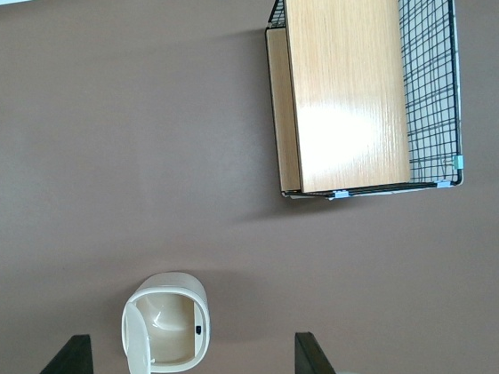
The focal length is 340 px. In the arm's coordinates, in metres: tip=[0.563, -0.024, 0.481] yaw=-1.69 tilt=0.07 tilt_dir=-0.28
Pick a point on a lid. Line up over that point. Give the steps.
Lid: at (135, 351)
Where the gripper would land: (212, 225)
Error right in the image: about -0.117 m
Error up in the image: about -0.173 m
Image right, in the arm's axes = (cos(yaw), sin(yaw)) = (cos(-1.69), sin(-1.69)) = (-0.119, -0.993)
Image up, in the arm's axes = (-sin(yaw), cos(yaw)) = (0.993, -0.119)
Move = error right * image right + error up * image up = -0.117 * (-0.119, -0.993) + (-0.173) * (0.993, -0.119) = (-0.158, 0.137) m
New position = tip + move = (0.563, -0.024) + (-0.158, 0.137) = (0.405, 0.113) m
Length of the move = sqrt((-0.158)^2 + 0.137^2) = 0.209 m
Lined up before moving (within 0.02 m)? 0.209 >= 0.02, so no
